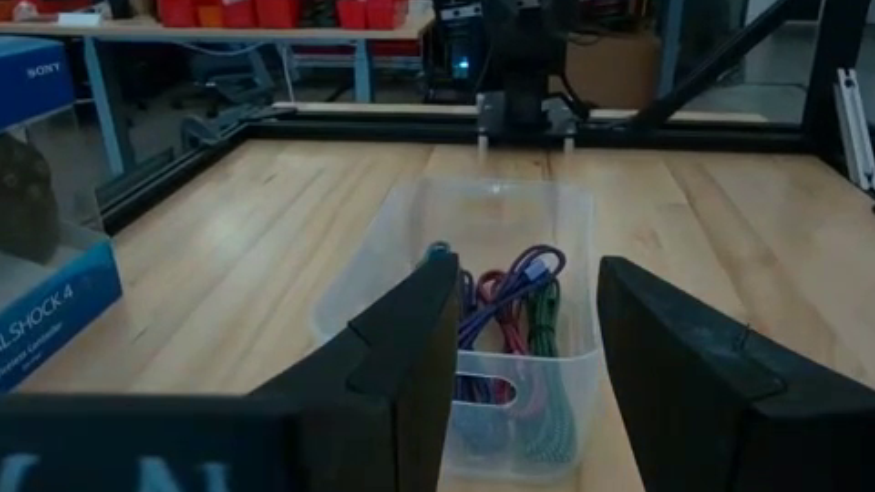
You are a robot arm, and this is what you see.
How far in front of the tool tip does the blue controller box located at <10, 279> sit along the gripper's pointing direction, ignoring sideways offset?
211 mm

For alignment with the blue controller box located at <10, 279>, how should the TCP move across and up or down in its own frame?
295 mm to the left, 116 mm down

